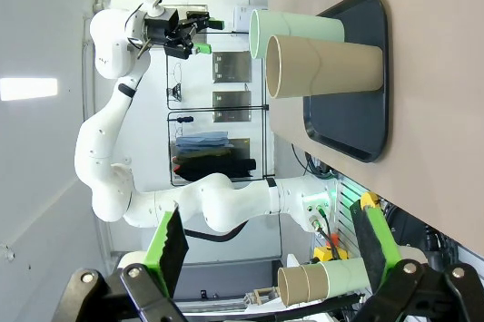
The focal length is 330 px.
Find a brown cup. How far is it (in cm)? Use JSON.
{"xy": [327, 70], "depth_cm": 41.3}
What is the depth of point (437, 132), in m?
0.344
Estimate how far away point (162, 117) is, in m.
4.431
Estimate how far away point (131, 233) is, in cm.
442.0
